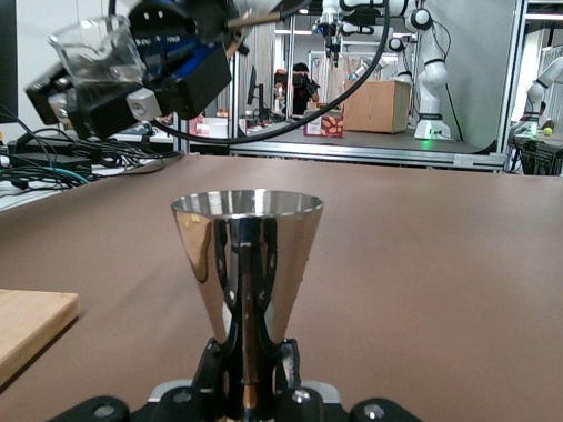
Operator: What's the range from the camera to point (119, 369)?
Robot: 28.2 cm
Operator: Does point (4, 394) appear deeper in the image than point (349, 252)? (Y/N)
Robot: N
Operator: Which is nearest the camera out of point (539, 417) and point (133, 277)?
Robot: Point (539, 417)
